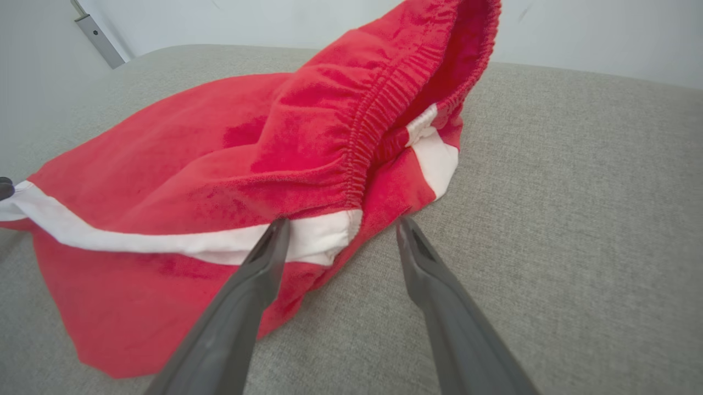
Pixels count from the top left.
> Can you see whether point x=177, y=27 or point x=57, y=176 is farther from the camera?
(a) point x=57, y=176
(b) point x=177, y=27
b
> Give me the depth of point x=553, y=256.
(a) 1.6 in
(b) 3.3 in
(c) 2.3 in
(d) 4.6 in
d
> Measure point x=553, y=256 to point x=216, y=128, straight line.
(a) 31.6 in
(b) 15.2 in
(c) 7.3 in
c
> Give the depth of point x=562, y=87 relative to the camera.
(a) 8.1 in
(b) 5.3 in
a
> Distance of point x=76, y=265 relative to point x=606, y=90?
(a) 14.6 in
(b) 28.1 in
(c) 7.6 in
a
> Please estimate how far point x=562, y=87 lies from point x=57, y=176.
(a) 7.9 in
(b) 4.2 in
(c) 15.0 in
c
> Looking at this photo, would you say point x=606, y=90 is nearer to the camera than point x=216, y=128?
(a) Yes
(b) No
b
